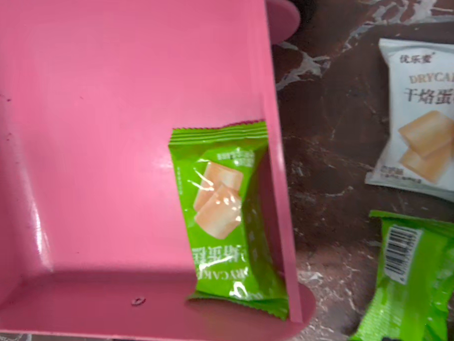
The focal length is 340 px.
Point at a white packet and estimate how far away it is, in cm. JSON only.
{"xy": [432, 73], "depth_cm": 17.2}
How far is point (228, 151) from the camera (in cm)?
15.0
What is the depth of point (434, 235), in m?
0.16
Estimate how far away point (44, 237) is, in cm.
20.3
